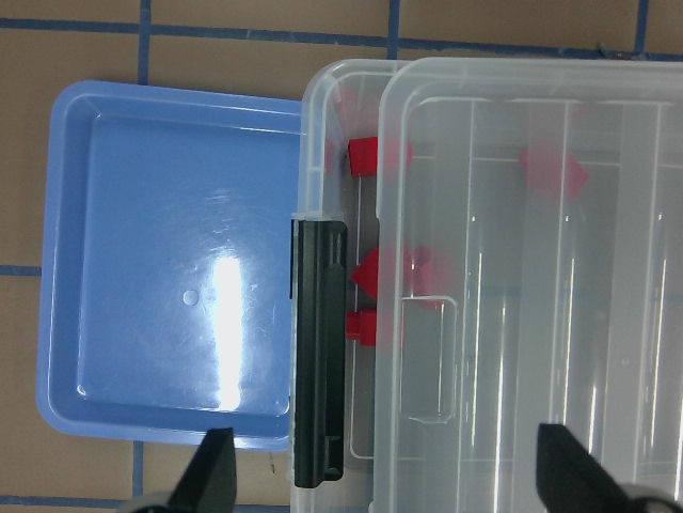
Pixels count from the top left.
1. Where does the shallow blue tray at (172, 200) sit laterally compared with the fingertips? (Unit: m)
0.183 metres to the left
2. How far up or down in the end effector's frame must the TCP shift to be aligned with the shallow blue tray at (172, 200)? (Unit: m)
0.077 metres up
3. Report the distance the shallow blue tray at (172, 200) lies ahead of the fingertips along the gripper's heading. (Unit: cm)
33.3 centimetres
